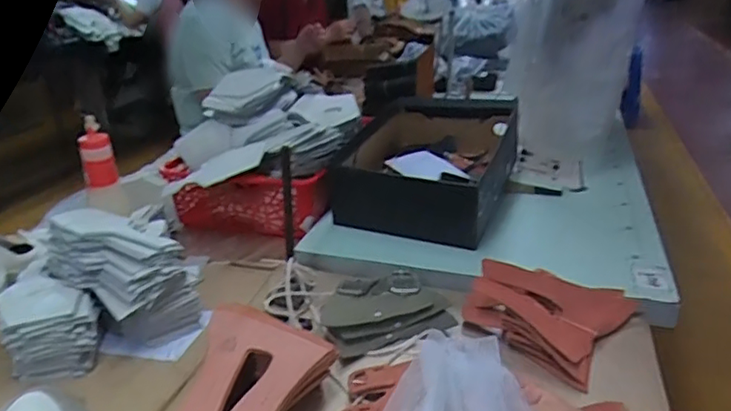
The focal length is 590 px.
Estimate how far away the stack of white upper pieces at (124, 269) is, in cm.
76.5
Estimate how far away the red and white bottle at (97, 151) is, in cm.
96.7
